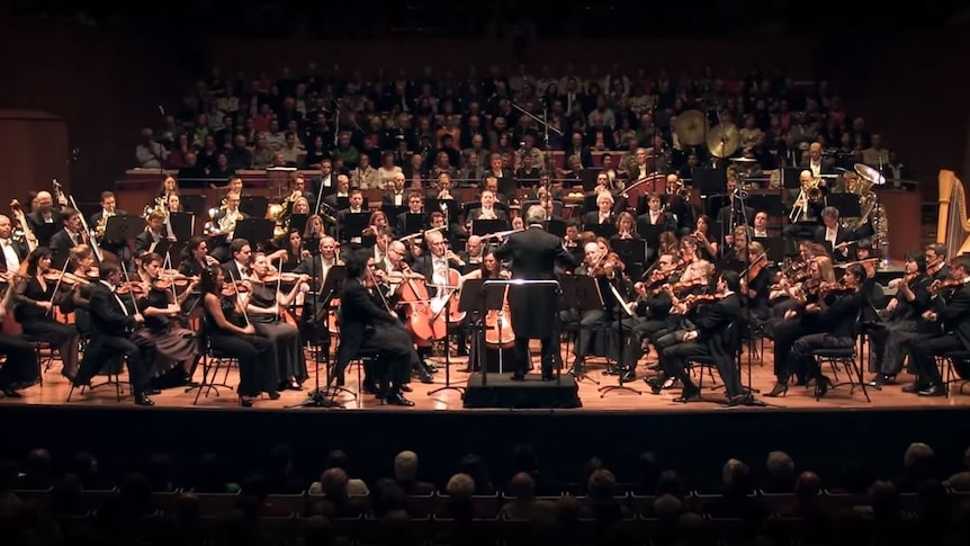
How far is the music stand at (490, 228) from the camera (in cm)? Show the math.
Edge pixels: (471, 227), (509, 227)
Real span: about 33.1 cm
Span in the image = 509 - 471 = 38 px
Focal length: about 1330 px
Distance from the camera = focal length * real span / span in the image = 1330 * 33.1 / 38 = 1158.5 cm
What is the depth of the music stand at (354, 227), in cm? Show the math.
Edge pixels: (338, 223), (368, 223)
Real span: about 26.3 cm
Span in the image = 368 - 338 = 30 px
Distance from the camera = focal length * real span / span in the image = 1330 * 26.3 / 30 = 1166.0 cm
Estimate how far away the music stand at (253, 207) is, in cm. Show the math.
Edge pixels: (239, 206), (268, 206)
Real span: about 28.0 cm
Span in the image = 268 - 239 = 29 px
Distance from the camera = focal length * real span / span in the image = 1330 * 28.0 / 29 = 1284.1 cm
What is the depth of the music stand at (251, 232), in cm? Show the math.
Edge pixels: (233, 232), (274, 232)
Real span: about 34.9 cm
Span in the image = 274 - 233 = 41 px
Distance from the camera = focal length * real span / span in the image = 1330 * 34.9 / 41 = 1132.1 cm
